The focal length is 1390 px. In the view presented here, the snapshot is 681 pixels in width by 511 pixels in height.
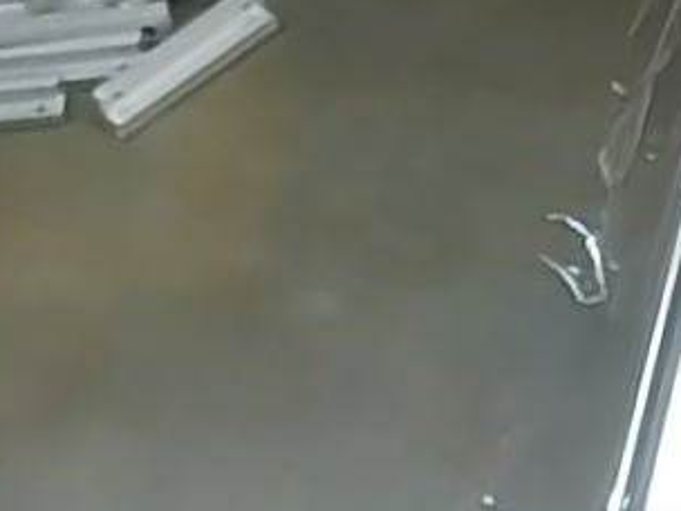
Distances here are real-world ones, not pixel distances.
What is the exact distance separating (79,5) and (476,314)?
0.853ft

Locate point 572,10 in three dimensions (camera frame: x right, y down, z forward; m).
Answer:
(0.119, -0.127, 0.707)

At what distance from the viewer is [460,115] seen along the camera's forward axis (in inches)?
26.48

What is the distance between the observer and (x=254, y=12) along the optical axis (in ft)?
2.312

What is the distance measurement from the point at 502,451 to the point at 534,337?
0.055m

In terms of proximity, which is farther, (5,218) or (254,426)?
(5,218)

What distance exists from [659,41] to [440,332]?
19.4 cm

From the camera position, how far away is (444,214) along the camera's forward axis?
64.5 cm

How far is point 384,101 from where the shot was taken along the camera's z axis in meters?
0.682

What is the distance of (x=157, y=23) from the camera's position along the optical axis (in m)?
0.703

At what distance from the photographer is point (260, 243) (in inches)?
25.43

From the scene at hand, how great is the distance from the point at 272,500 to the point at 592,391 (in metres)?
0.142

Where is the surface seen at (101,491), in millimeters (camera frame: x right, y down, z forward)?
(-97, 97, 589)

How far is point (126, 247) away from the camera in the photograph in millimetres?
648

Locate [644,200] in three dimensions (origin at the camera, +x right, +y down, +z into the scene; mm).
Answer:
(139, -25, 626)

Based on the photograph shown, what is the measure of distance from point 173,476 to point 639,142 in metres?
0.260

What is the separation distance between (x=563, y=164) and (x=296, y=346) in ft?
0.496

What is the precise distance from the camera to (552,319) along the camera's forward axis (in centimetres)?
60.8

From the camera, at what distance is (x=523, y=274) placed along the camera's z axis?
2.037ft
